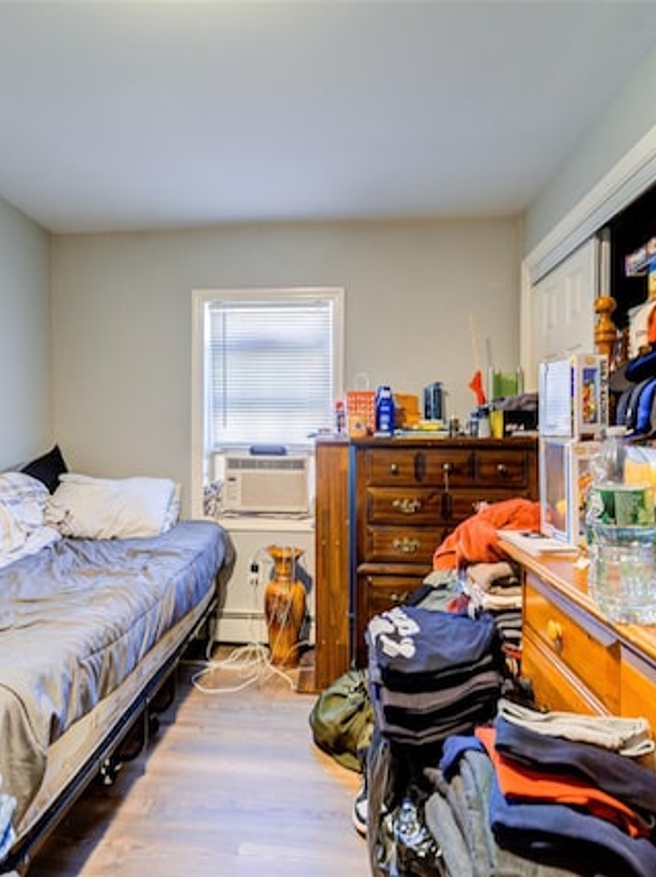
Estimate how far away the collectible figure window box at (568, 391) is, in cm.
135.7
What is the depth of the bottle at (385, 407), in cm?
248.0
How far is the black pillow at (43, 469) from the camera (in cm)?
293.8
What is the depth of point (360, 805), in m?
1.612
